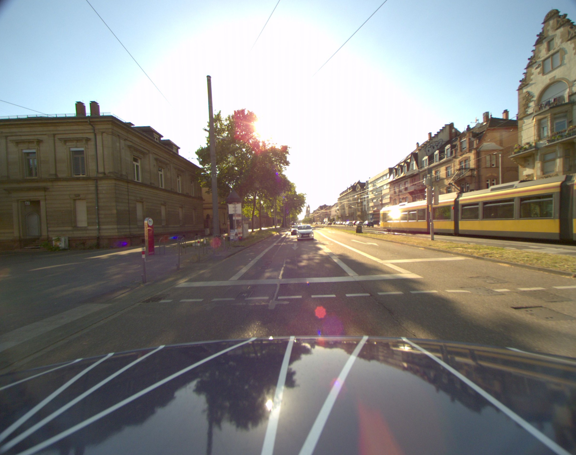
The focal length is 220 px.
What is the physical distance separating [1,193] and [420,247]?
29.3m

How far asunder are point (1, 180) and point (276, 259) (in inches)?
888

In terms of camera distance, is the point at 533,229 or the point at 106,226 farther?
the point at 106,226

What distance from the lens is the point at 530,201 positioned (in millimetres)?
10970

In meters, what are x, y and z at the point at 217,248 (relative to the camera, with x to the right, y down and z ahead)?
(-4.93, 1.46, 15.37)

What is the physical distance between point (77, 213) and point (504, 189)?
29.5m

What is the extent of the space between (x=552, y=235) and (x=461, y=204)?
5990 millimetres

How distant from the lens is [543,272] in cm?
546

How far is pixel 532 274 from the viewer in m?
5.60

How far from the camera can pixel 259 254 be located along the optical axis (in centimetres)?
1289

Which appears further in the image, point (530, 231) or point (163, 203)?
point (163, 203)

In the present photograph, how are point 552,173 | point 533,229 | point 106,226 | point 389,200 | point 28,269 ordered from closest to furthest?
point 28,269
point 533,229
point 106,226
point 552,173
point 389,200

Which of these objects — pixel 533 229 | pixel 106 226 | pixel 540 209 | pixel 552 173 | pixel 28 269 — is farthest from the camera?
pixel 552 173

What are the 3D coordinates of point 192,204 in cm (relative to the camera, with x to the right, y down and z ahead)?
(-1259, -304, 2917)

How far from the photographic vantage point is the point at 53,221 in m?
16.9

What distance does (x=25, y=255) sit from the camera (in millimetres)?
14991

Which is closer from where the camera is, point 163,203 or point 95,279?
point 95,279

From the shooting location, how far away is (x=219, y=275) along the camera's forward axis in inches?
307

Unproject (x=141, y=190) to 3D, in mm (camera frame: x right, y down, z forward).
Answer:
(-12920, -3220, 19492)

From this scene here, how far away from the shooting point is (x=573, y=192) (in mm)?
9269

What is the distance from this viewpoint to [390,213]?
91.3 ft

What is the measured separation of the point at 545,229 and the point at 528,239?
0.99 m

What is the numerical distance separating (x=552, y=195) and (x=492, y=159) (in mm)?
27204
